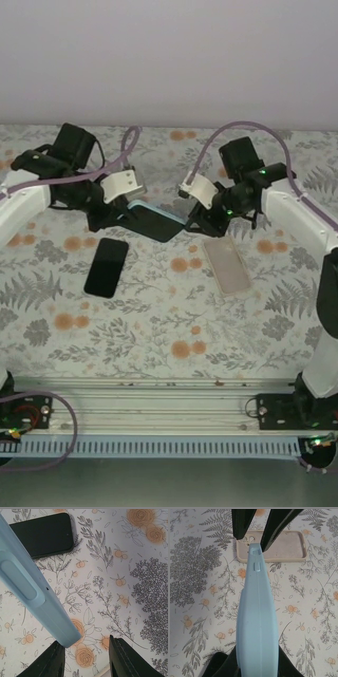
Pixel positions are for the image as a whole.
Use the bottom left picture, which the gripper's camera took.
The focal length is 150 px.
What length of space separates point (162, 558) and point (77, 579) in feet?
0.45

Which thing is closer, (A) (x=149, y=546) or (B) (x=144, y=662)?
(B) (x=144, y=662)

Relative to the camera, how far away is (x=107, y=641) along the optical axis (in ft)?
0.71

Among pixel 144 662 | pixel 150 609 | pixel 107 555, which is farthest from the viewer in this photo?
pixel 107 555

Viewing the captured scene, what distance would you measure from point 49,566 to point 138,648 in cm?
18.5

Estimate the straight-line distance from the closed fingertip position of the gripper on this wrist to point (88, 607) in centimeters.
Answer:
13.5

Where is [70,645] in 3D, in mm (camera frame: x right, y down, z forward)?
(-8, 30, 85)

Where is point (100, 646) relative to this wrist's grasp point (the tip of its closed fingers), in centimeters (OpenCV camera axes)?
(2.1, 4.3, 12.2)

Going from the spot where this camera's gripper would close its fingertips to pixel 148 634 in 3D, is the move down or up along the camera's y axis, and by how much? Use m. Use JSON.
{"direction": "down", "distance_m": 0.024}

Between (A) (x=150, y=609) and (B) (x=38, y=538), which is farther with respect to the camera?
(B) (x=38, y=538)

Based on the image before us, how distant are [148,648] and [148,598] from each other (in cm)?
7.2

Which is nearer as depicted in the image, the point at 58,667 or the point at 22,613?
the point at 58,667

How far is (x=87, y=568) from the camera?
0.24m

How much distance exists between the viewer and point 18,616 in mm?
238

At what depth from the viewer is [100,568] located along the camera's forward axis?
23.8 centimetres

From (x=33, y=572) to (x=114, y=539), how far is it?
0.688ft

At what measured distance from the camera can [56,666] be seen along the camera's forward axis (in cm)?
7.7

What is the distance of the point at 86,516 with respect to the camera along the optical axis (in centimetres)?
25.9

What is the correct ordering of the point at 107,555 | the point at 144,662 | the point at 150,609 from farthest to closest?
the point at 107,555 → the point at 150,609 → the point at 144,662

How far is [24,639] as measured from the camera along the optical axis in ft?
0.76

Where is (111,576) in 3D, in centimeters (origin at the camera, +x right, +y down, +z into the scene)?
(4.4, -2.7, 23.5)

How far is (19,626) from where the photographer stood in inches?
9.24

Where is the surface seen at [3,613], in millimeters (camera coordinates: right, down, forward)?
(-128, 32, 241)

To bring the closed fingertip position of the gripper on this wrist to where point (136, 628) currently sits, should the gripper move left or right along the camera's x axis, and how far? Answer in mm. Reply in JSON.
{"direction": "right", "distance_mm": 73}

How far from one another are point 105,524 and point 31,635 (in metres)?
0.21

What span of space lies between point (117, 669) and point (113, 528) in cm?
22.9

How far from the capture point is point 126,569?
23.4 centimetres
